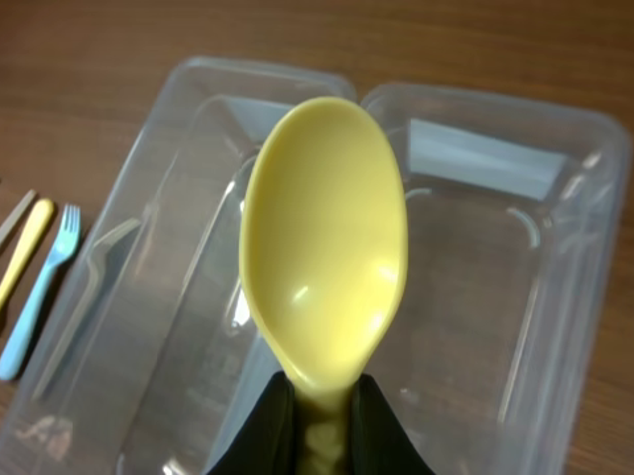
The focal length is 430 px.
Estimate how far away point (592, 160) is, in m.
0.21
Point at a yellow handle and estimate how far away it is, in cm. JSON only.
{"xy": [42, 210], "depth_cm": 40.4}
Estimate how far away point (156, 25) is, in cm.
44.9
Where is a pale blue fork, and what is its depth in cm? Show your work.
Location: (66, 242)
Opposite edges: (5, 379), (78, 209)
Size in pixels = sqrt((78 - 5)^2 + (379 - 209)^2) = 185 px
Real size: about 15.7 cm
Depth = focal length * real size / size in pixels = 430 * 15.7 / 185 = 36.5 cm
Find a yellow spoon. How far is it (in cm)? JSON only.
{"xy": [324, 235], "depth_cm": 9.8}
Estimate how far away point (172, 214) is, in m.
0.37
